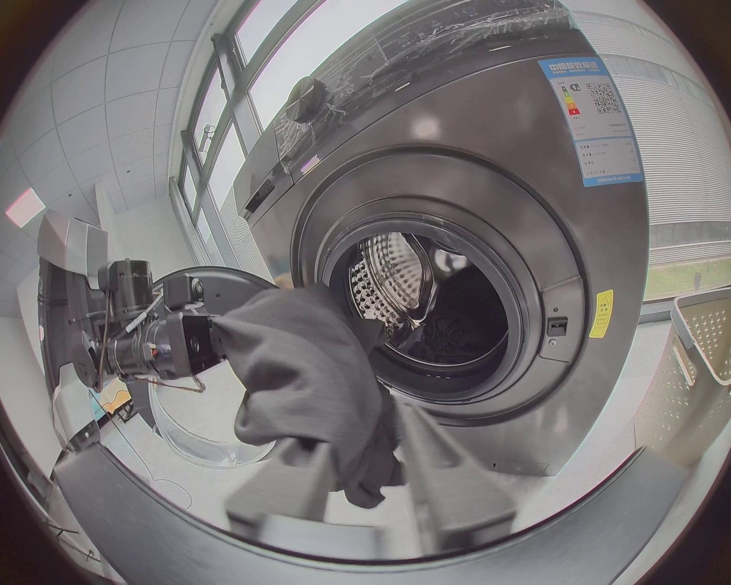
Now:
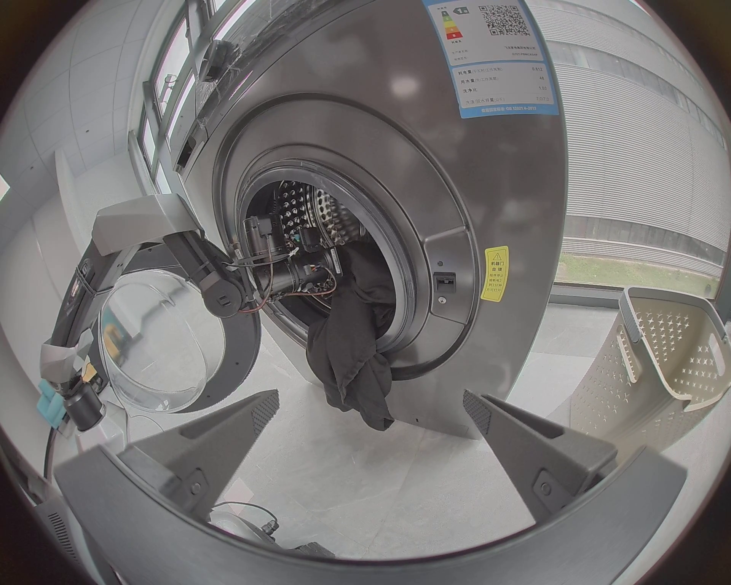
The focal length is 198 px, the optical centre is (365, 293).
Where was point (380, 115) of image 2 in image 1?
[513, 177]
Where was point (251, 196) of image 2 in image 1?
[347, 246]
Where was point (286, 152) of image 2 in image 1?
[398, 203]
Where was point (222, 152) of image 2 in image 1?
[311, 198]
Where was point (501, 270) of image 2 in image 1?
[607, 311]
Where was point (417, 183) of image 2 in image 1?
[542, 239]
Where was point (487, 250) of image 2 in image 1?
[598, 294]
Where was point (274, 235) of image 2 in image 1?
moved
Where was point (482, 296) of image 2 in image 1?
[590, 334]
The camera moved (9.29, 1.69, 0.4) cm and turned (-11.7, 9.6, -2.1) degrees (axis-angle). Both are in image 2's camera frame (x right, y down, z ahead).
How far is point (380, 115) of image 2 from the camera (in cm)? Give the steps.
Same point in image 1: (513, 177)
Lens distortion: too large to triangulate
Estimated depth ≈ 11.6 cm
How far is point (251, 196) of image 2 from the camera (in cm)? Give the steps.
Same point in image 1: (347, 246)
Lens distortion: too large to triangulate
Estimated depth ≈ 23.3 cm
